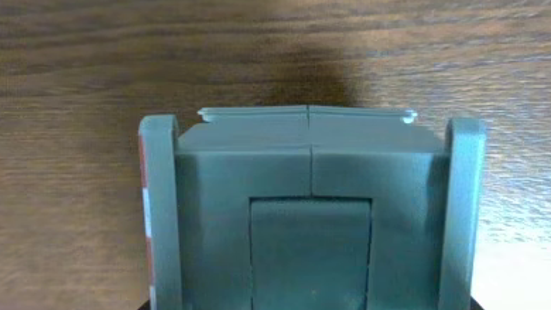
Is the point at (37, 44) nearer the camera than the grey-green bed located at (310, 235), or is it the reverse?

the grey-green bed located at (310, 235)

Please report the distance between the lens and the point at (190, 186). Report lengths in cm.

approx. 6.6 centimeters

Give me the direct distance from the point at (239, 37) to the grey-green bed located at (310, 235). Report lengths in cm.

approx. 8.5 centimeters

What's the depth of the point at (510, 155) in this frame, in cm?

approx. 14.3 centimeters

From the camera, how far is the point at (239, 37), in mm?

approx. 136 millimeters

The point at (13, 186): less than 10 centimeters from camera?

no

